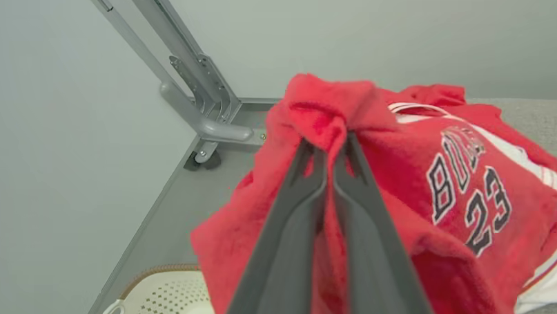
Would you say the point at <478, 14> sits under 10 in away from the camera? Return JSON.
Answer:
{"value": false}
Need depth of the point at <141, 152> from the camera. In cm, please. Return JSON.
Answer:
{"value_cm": 78.4}
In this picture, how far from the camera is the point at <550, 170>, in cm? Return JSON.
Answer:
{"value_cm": 21.3}
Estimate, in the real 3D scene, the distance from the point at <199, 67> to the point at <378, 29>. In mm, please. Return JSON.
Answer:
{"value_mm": 470}
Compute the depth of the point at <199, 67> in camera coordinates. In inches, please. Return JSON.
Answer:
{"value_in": 34.0}
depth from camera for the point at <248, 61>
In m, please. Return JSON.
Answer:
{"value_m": 0.825}
